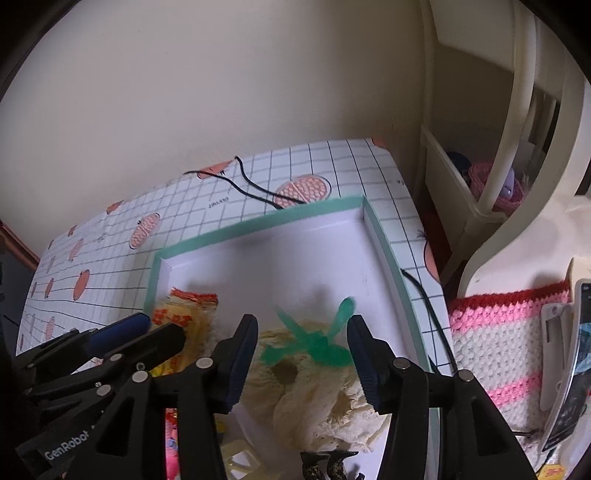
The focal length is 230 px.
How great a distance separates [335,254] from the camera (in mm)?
196

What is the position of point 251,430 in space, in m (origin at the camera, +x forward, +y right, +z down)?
(0.132, -0.036, 0.127)

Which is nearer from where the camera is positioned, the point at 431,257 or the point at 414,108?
the point at 431,257

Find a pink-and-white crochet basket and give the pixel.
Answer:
(499,351)

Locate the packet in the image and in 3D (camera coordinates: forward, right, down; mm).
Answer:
(184, 314), at (134, -77, 36)

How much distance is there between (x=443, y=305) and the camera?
0.509 ft

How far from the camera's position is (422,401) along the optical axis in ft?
0.174

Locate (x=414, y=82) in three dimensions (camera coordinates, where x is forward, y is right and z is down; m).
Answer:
(0.228, 0.173, -0.267)

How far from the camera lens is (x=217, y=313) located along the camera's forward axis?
7.44 inches

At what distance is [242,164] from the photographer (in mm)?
312

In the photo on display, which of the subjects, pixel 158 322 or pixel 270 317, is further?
pixel 270 317

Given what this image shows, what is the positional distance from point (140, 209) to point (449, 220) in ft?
1.655

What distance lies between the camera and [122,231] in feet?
1.022

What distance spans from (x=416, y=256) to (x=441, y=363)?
0.313ft

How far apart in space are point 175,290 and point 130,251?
19.8cm

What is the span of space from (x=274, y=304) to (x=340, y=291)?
0.179 ft

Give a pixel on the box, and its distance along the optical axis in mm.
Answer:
[258,225], 205 mm

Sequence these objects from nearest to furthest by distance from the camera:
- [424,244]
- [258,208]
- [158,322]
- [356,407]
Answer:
[356,407] < [158,322] < [424,244] < [258,208]

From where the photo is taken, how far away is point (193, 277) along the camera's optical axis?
215 mm

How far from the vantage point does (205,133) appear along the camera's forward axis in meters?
0.319
